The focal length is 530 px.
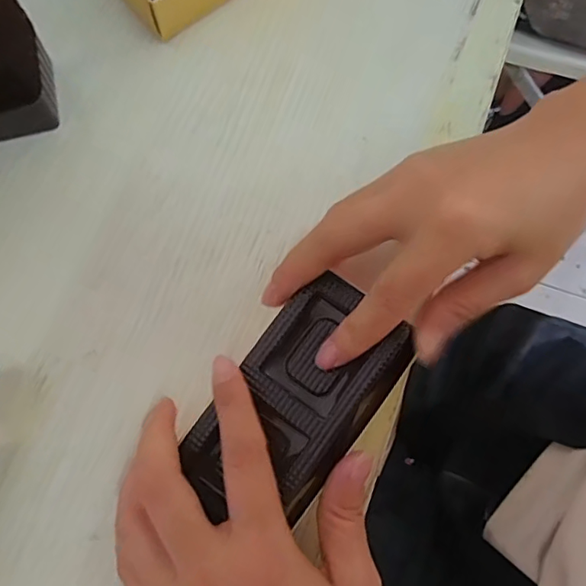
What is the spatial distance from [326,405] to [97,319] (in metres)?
0.126

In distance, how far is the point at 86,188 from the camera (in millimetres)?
282

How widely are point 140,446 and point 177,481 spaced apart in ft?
0.070

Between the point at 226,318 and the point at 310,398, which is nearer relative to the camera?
the point at 310,398

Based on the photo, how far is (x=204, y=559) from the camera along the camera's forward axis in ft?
0.611

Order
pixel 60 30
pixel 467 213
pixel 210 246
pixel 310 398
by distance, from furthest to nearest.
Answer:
pixel 60 30 → pixel 210 246 → pixel 310 398 → pixel 467 213

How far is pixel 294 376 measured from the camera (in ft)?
0.729

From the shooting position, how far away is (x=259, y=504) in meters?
0.191

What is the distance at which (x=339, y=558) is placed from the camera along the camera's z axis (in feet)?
0.651

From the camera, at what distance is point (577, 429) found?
34.9 cm

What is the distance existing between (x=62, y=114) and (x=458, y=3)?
235 mm

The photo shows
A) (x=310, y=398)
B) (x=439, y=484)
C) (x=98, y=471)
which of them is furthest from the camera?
(x=439, y=484)

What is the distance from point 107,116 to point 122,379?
0.146 m

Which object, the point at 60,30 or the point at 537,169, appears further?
the point at 60,30

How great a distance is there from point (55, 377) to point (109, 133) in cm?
13.3

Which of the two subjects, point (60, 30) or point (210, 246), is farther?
point (60, 30)

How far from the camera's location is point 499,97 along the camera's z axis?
1019 mm

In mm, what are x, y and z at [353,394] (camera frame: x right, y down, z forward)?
(24, 41, 214)

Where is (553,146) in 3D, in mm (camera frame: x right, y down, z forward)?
(100, -56, 204)

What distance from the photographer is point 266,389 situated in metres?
0.215

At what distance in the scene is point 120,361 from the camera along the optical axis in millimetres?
259

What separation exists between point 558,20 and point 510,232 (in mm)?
577

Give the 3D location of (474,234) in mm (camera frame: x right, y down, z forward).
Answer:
(65, -21, 191)
